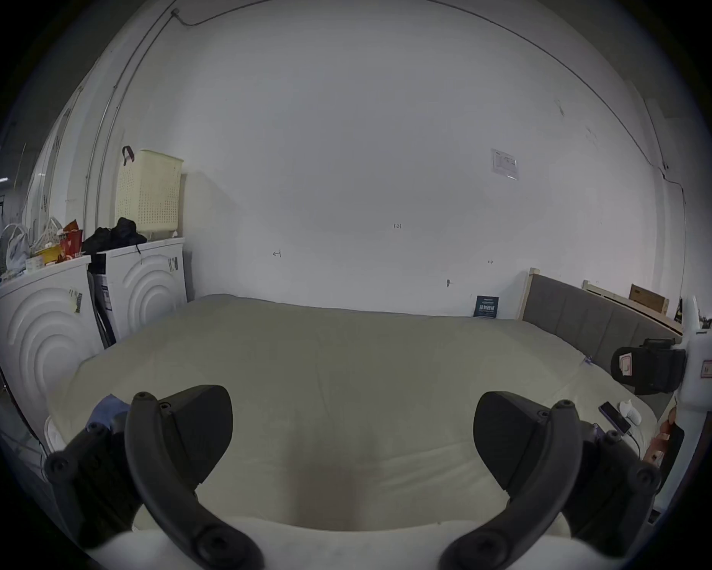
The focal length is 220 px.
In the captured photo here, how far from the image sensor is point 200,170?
1.01 meters

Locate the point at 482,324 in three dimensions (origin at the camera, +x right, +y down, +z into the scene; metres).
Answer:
(0.682, 0.210, 1.038)

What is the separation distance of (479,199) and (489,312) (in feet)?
2.33

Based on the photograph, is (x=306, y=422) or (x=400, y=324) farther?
(x=400, y=324)

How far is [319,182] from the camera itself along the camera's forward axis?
1058 millimetres

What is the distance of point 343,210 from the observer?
1.09 metres

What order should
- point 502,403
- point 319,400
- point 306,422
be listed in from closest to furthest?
point 502,403, point 306,422, point 319,400

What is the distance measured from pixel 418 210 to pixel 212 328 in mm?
1137

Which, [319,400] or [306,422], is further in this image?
[319,400]

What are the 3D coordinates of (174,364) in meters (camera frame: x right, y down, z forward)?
(-0.553, 0.238, 0.481)

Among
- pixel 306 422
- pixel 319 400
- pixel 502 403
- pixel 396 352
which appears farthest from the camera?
pixel 396 352

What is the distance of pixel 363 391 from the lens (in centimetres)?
52.4

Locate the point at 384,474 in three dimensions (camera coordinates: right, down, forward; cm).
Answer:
(5.2, 34.2, 29.1)

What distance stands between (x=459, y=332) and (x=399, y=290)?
0.41m

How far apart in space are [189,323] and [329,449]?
0.78 m

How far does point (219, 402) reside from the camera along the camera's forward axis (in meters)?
0.07

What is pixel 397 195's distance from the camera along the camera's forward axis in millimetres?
1079

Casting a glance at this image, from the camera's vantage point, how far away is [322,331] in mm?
851

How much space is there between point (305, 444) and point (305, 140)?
1294mm

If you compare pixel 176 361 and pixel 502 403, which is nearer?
pixel 502 403

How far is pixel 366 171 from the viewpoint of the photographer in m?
1.05

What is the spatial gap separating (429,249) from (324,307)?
66.4cm

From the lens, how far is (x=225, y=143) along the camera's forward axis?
3.218ft
